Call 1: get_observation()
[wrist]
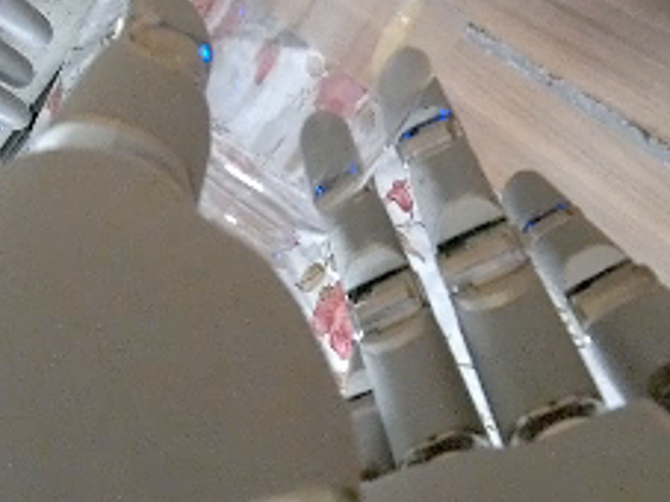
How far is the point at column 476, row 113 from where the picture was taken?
About 15.2 inches
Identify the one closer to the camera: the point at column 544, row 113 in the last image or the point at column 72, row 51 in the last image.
The point at column 544, row 113 in the last image
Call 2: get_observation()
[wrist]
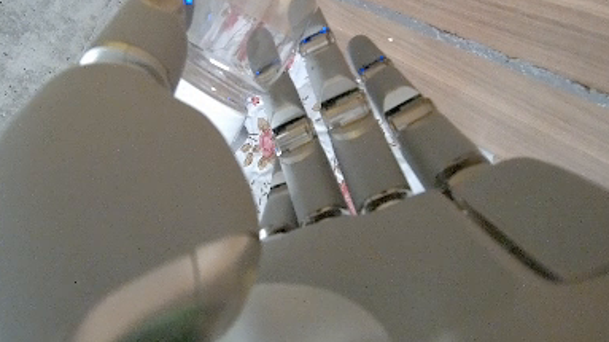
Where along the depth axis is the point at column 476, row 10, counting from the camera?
About 8.3 inches
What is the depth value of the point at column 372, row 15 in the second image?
About 12.0 inches
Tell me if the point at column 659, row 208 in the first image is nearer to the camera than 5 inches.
No
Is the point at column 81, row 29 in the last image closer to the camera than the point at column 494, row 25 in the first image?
No
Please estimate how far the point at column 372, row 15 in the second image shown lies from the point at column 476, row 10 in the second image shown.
About 4.3 inches
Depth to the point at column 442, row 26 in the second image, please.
About 9.9 inches
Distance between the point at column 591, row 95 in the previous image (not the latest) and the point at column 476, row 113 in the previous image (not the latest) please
About 5.5 inches
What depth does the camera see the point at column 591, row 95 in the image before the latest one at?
About 9.8 inches
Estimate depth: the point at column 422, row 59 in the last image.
About 13.0 inches
